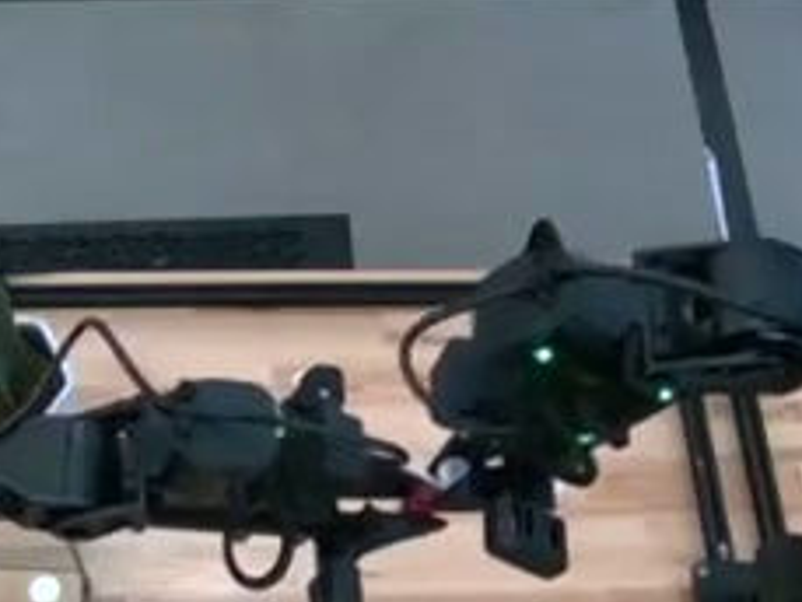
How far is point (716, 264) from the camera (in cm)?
58.1
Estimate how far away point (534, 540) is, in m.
0.646
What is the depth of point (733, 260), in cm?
57.3
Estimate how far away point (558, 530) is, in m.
0.663
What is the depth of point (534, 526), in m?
0.651
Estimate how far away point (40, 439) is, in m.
0.705
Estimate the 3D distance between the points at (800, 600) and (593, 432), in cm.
35.5
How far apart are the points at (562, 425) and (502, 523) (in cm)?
6.8
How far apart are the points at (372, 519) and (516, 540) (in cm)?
12.0
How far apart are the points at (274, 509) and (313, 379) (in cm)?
10.7
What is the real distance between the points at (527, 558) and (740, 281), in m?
0.192
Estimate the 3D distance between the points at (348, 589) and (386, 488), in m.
0.110
